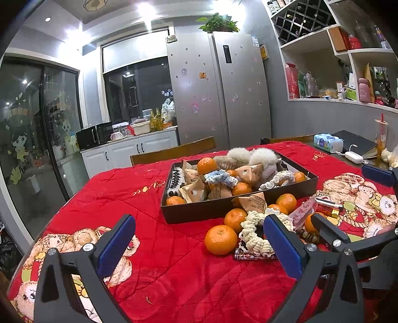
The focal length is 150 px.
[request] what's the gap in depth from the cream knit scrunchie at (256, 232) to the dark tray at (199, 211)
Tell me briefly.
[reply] 76 millimeters.
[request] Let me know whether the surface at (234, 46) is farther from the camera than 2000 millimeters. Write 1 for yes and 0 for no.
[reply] 0
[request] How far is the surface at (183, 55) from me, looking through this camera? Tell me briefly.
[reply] About 1041 millimeters from the camera.
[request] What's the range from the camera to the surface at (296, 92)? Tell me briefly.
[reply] 946 millimeters from the camera.
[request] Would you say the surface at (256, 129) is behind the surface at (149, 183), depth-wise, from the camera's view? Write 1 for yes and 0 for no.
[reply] 1
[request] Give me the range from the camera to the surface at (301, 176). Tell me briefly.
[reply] Estimated at 256 millimeters.
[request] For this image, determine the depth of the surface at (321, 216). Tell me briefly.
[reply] Looks like 103 millimeters.
